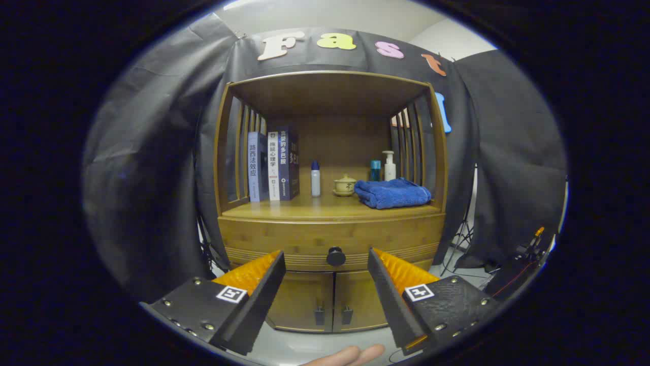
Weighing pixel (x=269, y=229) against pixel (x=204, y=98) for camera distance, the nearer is pixel (x=269, y=229).
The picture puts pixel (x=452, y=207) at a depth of 78.6cm.
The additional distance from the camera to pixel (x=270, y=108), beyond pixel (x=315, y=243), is 17.5cm.
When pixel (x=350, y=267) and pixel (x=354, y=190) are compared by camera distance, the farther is pixel (x=354, y=190).
